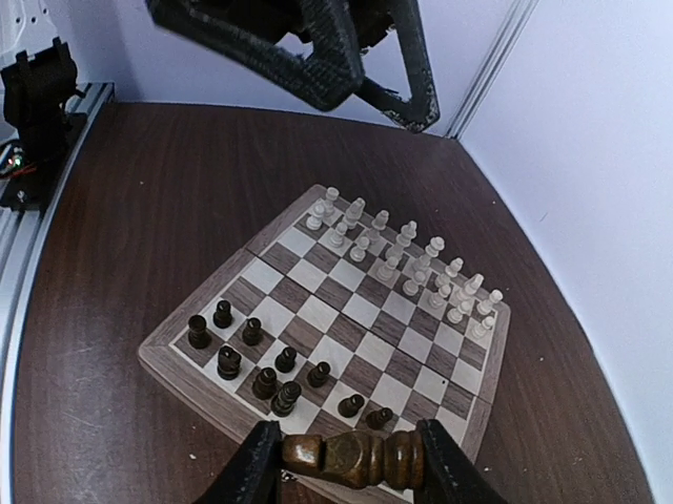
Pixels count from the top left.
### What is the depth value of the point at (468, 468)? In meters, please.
That's 0.063 meters.

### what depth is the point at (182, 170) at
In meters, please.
Somewhere near 0.412 meters.

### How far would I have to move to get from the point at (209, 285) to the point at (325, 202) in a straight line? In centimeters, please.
Straight line: 16.2 centimeters.

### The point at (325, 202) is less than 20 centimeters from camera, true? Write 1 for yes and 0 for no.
0

